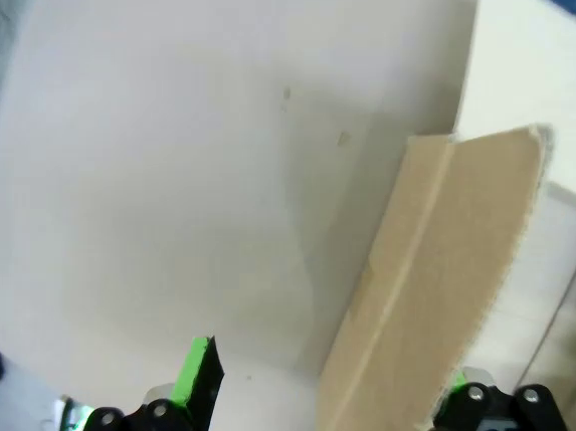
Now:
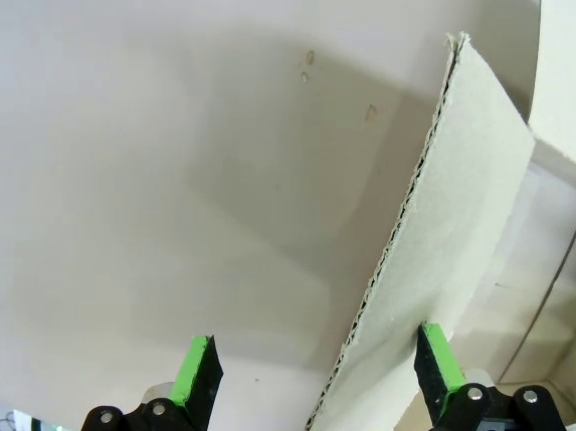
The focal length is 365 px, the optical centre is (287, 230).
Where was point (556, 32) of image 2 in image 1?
[501, 43]
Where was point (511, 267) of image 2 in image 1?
[505, 290]
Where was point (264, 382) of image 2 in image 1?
[258, 377]
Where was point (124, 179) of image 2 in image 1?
[148, 188]
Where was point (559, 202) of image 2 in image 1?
[558, 224]
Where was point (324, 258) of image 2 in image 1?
[309, 265]
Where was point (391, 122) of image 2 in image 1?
[367, 144]
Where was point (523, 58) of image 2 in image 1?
hidden
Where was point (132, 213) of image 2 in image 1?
[153, 215]
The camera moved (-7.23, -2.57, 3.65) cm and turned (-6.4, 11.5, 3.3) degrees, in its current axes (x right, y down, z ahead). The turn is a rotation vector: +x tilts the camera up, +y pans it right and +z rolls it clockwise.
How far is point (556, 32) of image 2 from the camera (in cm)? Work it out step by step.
Same point in image 1: (501, 43)
Lens distortion: too large to triangulate
Depth by eye ≈ 15.3 cm
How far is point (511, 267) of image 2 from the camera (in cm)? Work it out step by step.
Same point in image 1: (505, 290)
Lens distortion: too large to triangulate
Depth by eye ≈ 31.0 cm
